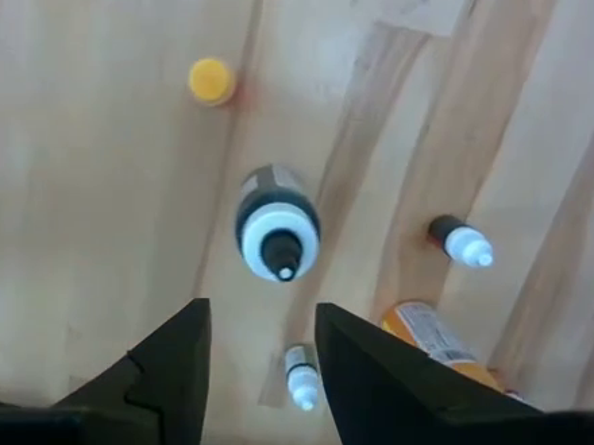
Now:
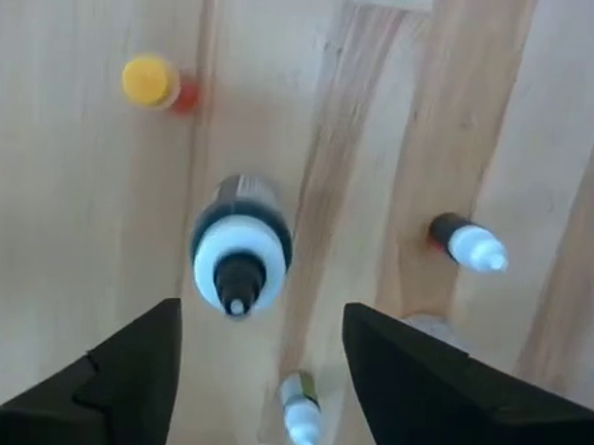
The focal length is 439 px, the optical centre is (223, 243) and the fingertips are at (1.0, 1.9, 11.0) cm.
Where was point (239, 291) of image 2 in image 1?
[286, 261]
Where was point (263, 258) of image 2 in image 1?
[301, 237]
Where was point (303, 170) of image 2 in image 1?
[324, 167]
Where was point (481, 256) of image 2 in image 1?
[472, 254]
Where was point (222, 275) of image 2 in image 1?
[269, 248]
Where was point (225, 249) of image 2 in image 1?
[271, 228]
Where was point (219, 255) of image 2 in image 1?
[266, 232]
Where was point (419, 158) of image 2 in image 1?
[426, 165]
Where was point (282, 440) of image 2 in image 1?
[282, 402]
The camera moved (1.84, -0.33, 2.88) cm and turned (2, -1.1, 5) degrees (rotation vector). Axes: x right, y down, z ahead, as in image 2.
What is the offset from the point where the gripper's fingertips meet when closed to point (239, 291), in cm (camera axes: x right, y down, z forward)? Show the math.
Same point in image 1: (286, 261)
Lens distortion: small
Corrected for the turn = (286, 261) rotated by (-2, 1.1, -5) degrees = (297, 270)
Shift in x = 297 - 239 = 58 px
Pixels from centre = 297 - 223 = 74 px
Depth = (focal length * move right - pixels from centre * move ahead) / shift = (439 * 1.84 - 74 * 2.88) / 58 = (807.76 - 213.12) / 58 = 594.64 / 58 = 10.3 cm
Right of the camera = (x - centre x) * depth / focal length = (239 - 223) * 10.3 / 439 = 0.4 cm
Down from the camera = (y - centre y) * depth / focal length = (291 - 243) * 10.3 / 439 = 1.1 cm
From the fingertips = (right, down, depth) - fingertips = (0.4, 1.1, 10.3) - (1.0, 1.9, 11.0) = (-0.6, -0.8, -0.7) cm
Would the fingertips close on that exact spot? yes
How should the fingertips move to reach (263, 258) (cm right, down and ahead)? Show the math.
Same point in image 1: (301, 237)
Lens distortion: small
Corrected for the turn = (301, 237) rotated by (-2, 1.1, -5) degrees = (310, 245)
Shift in x = 310 - 263 = 47 px
Pixels from centre = 310 - 223 = 87 px
Depth = (focal length * move right - pixels from centre * move ahead) / shift = (439 * 1.84 - 87 * 2.88) / 47 = (807.76 - 250.56) / 47 = 557.2 / 47 = 11.9 cm
Right of the camera = (x - centre x) * depth / focal length = (263 - 223) * 11.9 / 439 = 1.1 cm
Down from the camera = (y - centre y) * depth / focal length = (258 - 243) * 11.9 / 439 = 0.4 cm
From the fingertips = (right, down, depth) - fingertips = (1.1, 0.4, 11.9) - (1.0, 1.9, 11.0) = (0.1, -1.5, 0.9) cm
Would the fingertips close on that exact spot? maybe
